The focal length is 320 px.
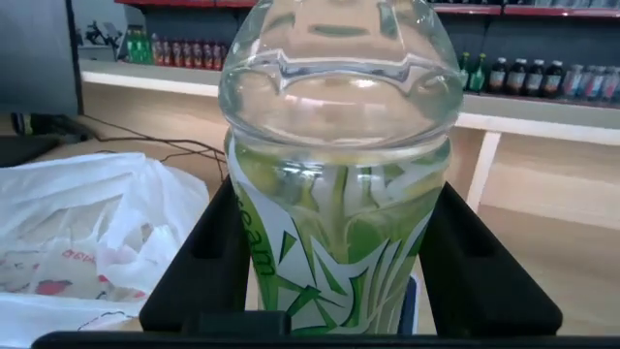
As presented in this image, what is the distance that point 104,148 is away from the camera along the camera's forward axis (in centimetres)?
70.8

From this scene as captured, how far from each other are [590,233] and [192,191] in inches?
22.83

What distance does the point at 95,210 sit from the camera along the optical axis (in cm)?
45.2

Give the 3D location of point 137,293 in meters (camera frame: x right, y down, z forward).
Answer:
(-0.175, 0.122, 0.319)

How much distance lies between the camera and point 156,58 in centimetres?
187.4

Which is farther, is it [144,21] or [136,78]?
[144,21]

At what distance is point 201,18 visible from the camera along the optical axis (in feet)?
6.964

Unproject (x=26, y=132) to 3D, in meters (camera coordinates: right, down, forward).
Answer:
(-0.675, -0.098, 0.746)

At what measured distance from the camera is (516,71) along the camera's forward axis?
5.530 ft

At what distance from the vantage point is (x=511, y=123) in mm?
394

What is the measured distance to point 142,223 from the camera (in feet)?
1.250

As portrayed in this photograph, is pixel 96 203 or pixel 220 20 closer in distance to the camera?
pixel 96 203

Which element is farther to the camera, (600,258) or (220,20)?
(220,20)

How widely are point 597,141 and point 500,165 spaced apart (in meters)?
0.132

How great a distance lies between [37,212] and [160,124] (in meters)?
0.317

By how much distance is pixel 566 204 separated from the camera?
48.6cm

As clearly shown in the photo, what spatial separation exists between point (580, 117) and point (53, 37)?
2.739ft
